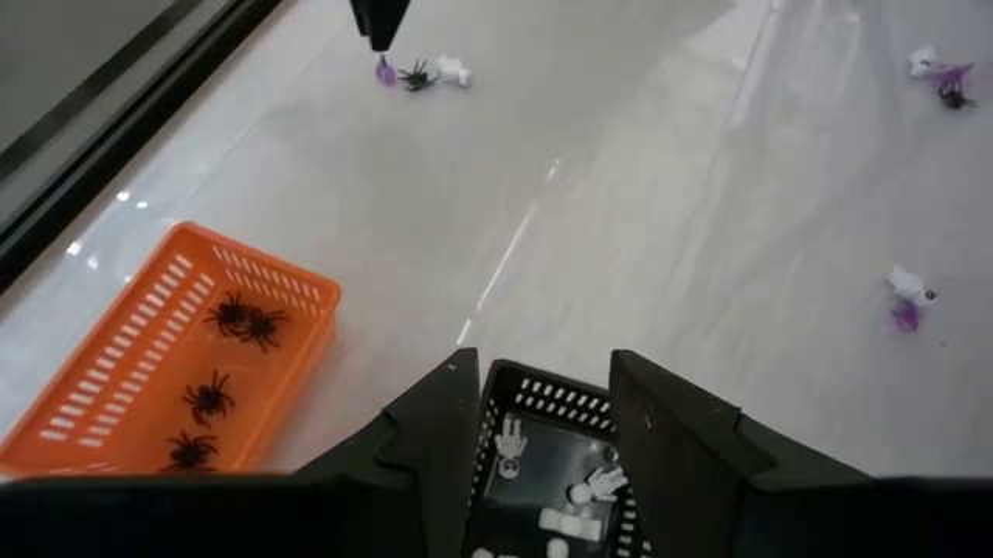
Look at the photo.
Operator: Counting everything to the gripper's right as seen by the camera, is the black spider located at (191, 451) one of the things counted?
Robot: no
Operator: Should the operator aim the camera further right or left to push the black spider out of the frame sooner?
Robot: right
Operator: In a list sorted by increasing x-coordinate, would an object exactly at the image centre come before or after the orange tray located at (104, 417)?
Robot: after
